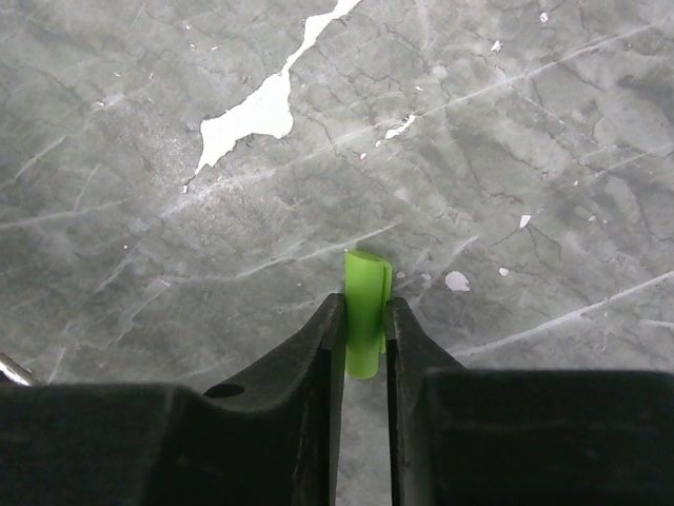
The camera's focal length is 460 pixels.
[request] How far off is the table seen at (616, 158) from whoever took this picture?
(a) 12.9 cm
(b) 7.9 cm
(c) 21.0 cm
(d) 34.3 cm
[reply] (a) 12.9 cm
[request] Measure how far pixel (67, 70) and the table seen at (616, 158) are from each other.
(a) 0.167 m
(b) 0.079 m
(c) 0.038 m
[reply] (a) 0.167 m
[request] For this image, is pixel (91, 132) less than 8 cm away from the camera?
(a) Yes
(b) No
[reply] (b) No
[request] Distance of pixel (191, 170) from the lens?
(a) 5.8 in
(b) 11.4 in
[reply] (a) 5.8 in
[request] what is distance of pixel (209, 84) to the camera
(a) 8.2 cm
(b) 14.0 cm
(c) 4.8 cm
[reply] (b) 14.0 cm
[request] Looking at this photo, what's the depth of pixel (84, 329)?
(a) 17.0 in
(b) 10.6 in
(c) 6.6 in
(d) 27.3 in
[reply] (c) 6.6 in
